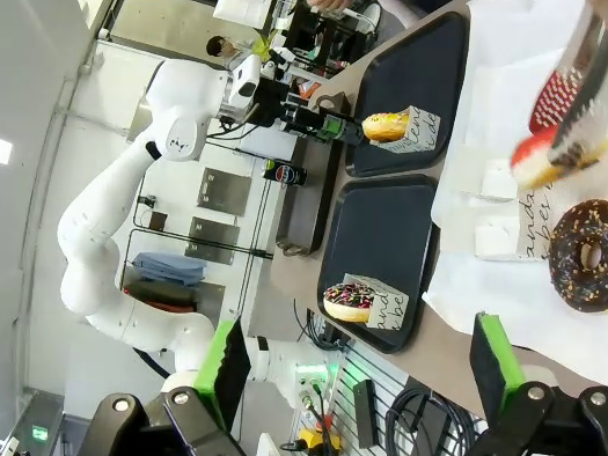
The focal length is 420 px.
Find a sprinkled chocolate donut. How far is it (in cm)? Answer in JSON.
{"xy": [349, 302], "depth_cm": 54.3}
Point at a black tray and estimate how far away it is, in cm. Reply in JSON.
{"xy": [382, 233], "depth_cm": 64.7}
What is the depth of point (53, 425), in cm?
324.0
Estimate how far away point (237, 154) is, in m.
4.060
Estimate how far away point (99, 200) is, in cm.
65.4
